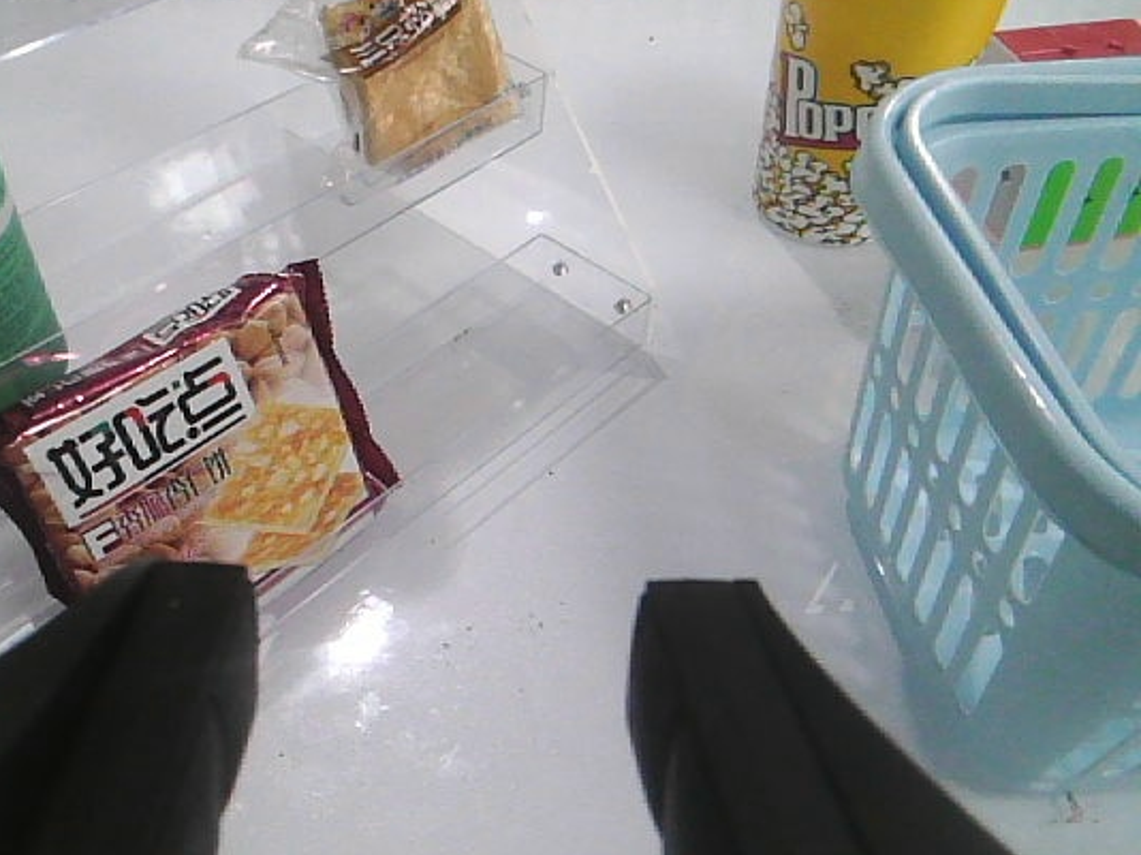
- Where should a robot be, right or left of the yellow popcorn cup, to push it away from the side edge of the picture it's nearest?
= right
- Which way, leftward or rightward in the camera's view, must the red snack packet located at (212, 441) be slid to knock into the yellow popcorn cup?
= rightward
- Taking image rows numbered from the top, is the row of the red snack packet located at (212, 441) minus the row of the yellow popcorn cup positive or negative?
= positive
